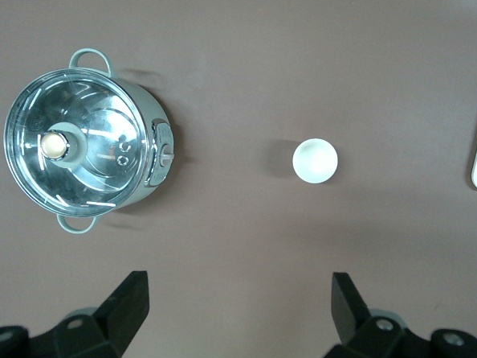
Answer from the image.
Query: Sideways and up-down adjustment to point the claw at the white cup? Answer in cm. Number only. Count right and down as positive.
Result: [10.8, -5.2]
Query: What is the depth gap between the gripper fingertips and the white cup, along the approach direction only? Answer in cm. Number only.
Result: 39.6
